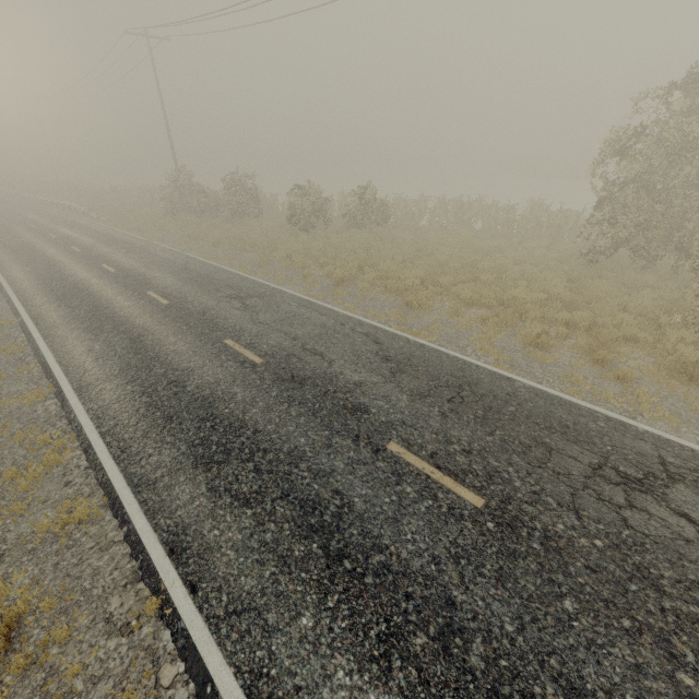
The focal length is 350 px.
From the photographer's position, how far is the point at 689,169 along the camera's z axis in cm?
1039

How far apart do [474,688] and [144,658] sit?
3605mm

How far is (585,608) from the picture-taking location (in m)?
3.97

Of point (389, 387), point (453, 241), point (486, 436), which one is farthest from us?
point (453, 241)

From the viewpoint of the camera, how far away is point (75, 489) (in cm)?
599

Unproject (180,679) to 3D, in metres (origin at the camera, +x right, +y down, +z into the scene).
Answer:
(-1.83, 3.58, 3.78)

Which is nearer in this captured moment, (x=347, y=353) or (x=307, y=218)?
(x=347, y=353)

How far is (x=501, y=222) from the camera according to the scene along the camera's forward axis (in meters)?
19.3

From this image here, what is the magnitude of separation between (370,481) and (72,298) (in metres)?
13.9

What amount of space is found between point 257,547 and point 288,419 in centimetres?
248

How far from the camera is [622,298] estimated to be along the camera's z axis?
11266 mm

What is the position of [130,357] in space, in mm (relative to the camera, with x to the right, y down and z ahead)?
(-5820, 218, 9289)

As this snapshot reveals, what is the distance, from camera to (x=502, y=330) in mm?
10141

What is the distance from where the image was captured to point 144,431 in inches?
271

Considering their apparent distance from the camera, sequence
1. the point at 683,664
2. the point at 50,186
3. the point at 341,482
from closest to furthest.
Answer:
1. the point at 683,664
2. the point at 341,482
3. the point at 50,186

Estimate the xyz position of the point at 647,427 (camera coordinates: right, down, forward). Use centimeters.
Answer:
(553, 145, 649)

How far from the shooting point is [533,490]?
5.30m

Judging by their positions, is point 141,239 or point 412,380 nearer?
point 412,380

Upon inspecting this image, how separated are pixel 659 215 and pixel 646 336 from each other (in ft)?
16.7

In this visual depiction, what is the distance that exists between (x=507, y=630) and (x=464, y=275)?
11813 mm

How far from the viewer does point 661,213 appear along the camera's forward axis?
461 inches

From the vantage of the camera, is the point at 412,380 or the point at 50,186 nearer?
the point at 412,380
